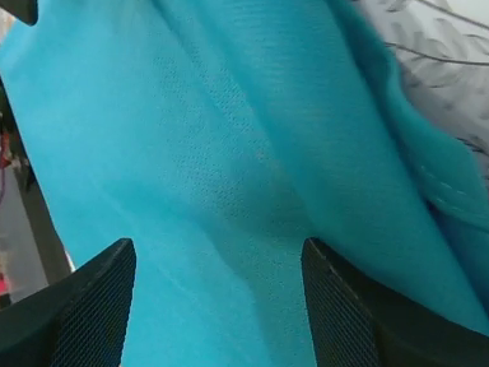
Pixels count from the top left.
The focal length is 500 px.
Query: How far are the gripper fingertips from the teal cloth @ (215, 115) (mm)?
Result: 52 mm
